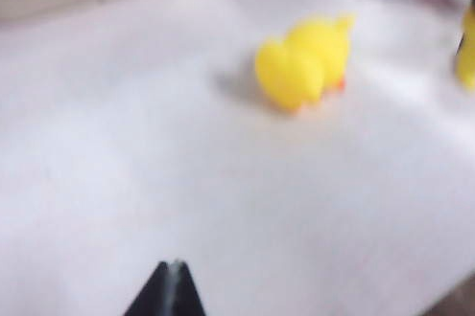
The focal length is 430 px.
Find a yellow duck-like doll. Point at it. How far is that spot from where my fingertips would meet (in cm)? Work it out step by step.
Where the fingertips would meet: pixel (174, 276), depth ≈ 9.5 cm
Yellow duck-like doll: pixel (297, 67), depth ≈ 20.1 cm
Ahead = object depth − fingertip depth = 20.1 − 9.5 = 10.6 cm
Right of the fingertips ≈ 4.6 cm
Down from the fingertips ≈ -5.4 cm
Straight-line distance = √(ahead² + right² + down²) = √(10.6² + 4.6² + (-5.4)²) = 12.8 cm
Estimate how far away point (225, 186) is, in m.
0.196
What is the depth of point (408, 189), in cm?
19.2
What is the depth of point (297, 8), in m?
0.286
